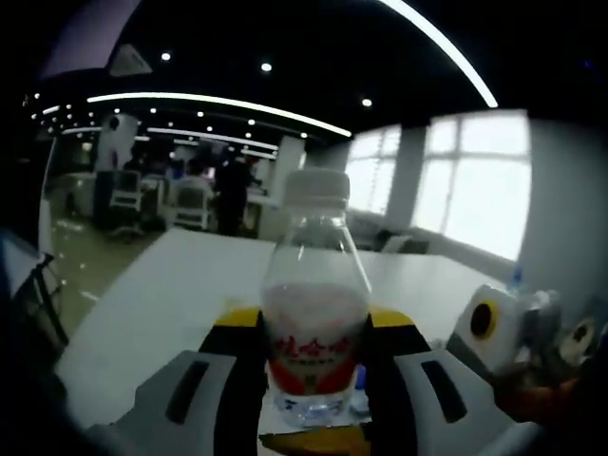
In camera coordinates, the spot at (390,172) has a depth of 3.32 m.
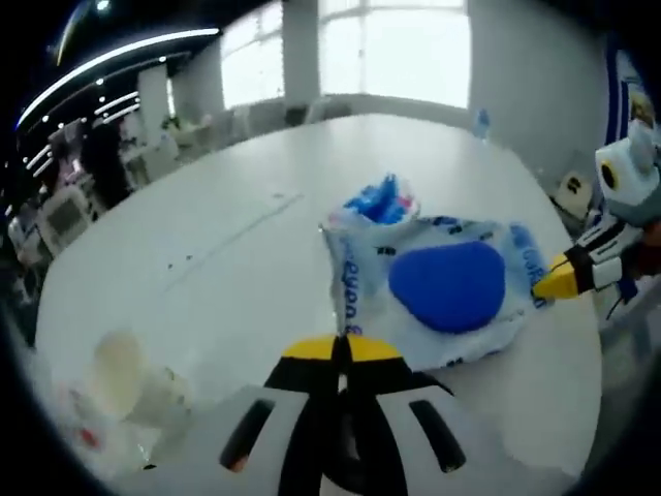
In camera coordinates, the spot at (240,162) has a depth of 0.58 m.
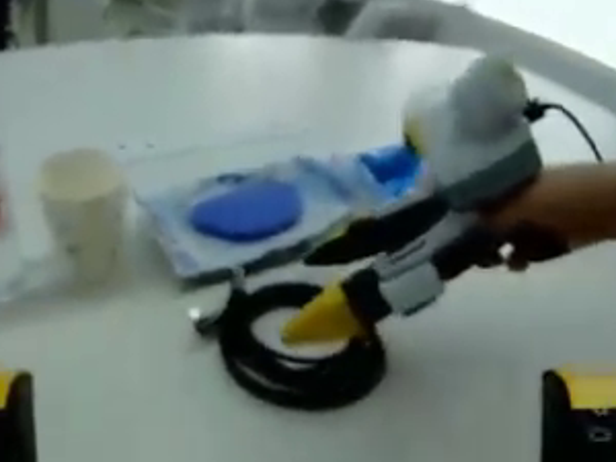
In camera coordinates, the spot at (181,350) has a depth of 0.27 m.
